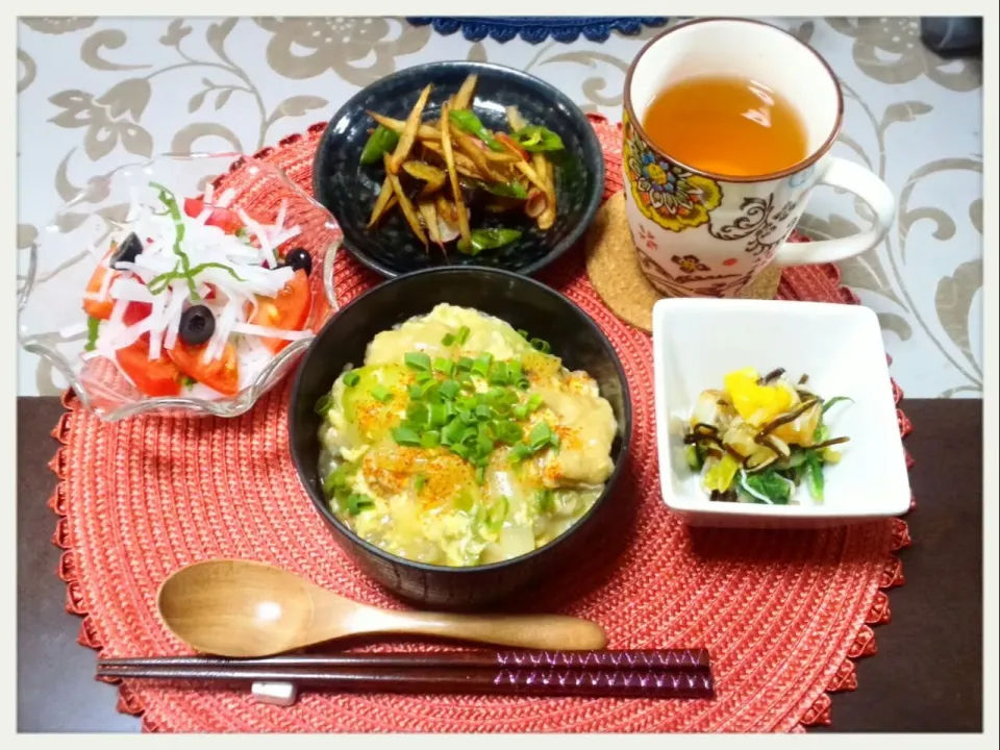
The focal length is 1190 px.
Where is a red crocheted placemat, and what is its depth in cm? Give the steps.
Location: (639, 599)
Endpoints: (57, 511), (882, 605)
Apparent size = √((882 - 57)² + (605 - 511)²) = 830 px
True size ≈ 32.3 cm
Depth = focal length × true size / apparent size = 1190 × 32.3 / 830 = 46.3 cm
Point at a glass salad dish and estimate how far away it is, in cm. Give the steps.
Location: (180, 284)
Endpoints: (18, 334), (340, 234)
Apparent size = √((340 - 18)² + (334 - 234)²) = 337 px
True size ≈ 14.0 cm
Depth = focal length × true size / apparent size = 1190 × 14.0 / 337 = 49.4 cm
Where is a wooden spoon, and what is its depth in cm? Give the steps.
Location: (326, 616)
Endpoints: (157, 603), (604, 638)
Apparent size = √((604 - 157)² + (638 - 603)²) = 448 px
True size ≈ 16.8 cm
Depth = focal length × true size / apparent size = 1190 × 16.8 / 448 = 44.6 cm
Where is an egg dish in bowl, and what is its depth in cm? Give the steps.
Location: (461, 433)
Endpoints: (311, 349), (611, 511)
Apparent size = √((611 - 311)² + (511 - 349)²) = 341 px
True size ≈ 12.9 cm
Depth = focal length × true size / apparent size = 1190 × 12.9 / 341 = 45.0 cm
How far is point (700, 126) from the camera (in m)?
0.489
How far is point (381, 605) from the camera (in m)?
0.463
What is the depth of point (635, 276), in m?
0.524
